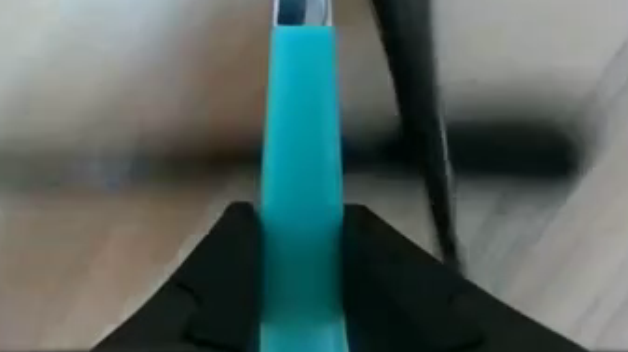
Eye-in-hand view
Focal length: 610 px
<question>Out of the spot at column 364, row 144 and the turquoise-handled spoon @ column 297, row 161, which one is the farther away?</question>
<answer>Measured from the camera, the farther of the spot at column 364, row 144 and the turquoise-handled spoon @ column 297, row 161 is the spot at column 364, row 144.</answer>
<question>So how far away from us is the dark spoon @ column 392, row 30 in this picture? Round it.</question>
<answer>The depth of the dark spoon @ column 392, row 30 is 11 cm.</answer>
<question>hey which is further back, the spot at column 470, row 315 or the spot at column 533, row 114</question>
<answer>Of the pair the spot at column 470, row 315 and the spot at column 533, row 114, the one farther out is the spot at column 533, row 114.</answer>
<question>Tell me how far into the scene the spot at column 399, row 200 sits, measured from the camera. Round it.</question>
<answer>Looking through the camera, the spot at column 399, row 200 is about 12 cm away.</answer>
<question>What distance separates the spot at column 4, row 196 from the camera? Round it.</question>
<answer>The range from the camera to the spot at column 4, row 196 is 11 cm.</answer>
